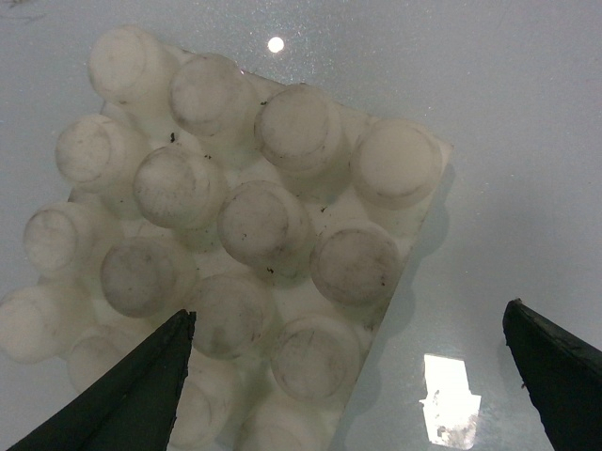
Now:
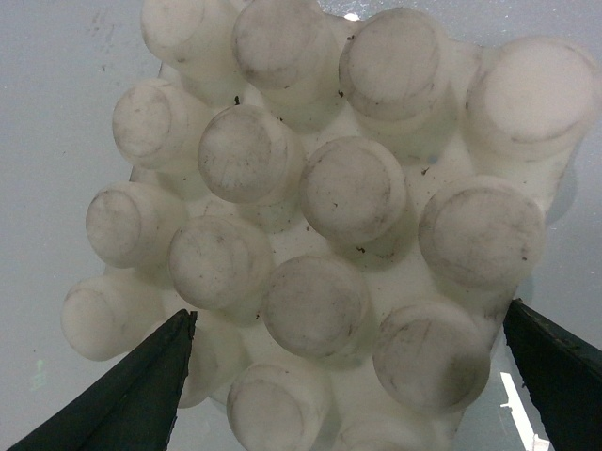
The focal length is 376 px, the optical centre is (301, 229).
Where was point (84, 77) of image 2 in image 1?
out of view
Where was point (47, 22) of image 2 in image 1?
out of view
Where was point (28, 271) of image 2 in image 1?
out of view
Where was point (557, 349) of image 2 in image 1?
on the gripper
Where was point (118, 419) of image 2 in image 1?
on the gripper
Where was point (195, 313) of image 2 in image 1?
on the gripper
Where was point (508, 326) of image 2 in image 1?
on the gripper
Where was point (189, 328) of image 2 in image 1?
on the gripper
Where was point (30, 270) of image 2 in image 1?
out of view
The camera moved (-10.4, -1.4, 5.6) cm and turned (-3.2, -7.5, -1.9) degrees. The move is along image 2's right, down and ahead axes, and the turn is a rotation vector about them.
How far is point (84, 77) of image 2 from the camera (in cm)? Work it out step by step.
Match in image 1: out of view, so can't triangulate
Depth by eye ≈ 16.4 cm
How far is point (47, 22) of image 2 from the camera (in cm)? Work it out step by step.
Match in image 1: out of view, so can't triangulate
Depth by eye ≈ 17.0 cm
